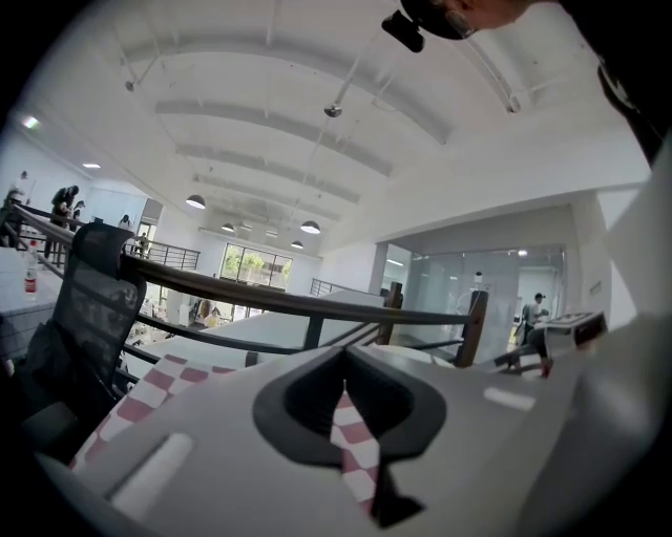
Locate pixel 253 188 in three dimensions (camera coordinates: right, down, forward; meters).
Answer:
(-2.625, -2.456, 4.203)

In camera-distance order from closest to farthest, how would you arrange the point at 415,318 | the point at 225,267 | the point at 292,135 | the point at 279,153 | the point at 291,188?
1. the point at 415,318
2. the point at 292,135
3. the point at 279,153
4. the point at 291,188
5. the point at 225,267

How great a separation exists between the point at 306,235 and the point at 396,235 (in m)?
3.768

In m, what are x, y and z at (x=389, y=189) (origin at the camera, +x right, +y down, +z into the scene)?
(1.065, -1.714, 3.142)

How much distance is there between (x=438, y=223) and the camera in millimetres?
1993

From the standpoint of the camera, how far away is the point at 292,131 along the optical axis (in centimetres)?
229.9

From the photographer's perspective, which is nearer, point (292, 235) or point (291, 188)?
point (291, 188)

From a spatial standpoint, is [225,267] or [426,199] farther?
[225,267]

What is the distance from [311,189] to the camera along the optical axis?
398.4cm

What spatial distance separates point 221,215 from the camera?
15.682 ft

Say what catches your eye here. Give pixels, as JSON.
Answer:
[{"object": "checked cloth", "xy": [353, 446]}]

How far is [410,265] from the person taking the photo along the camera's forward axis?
4266 mm

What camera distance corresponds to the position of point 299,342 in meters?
1.922

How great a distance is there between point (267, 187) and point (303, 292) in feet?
11.922

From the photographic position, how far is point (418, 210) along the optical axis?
2.281 metres

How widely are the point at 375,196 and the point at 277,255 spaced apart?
373.9 cm

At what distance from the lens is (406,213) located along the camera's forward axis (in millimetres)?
2526

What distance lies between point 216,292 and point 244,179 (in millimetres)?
4825
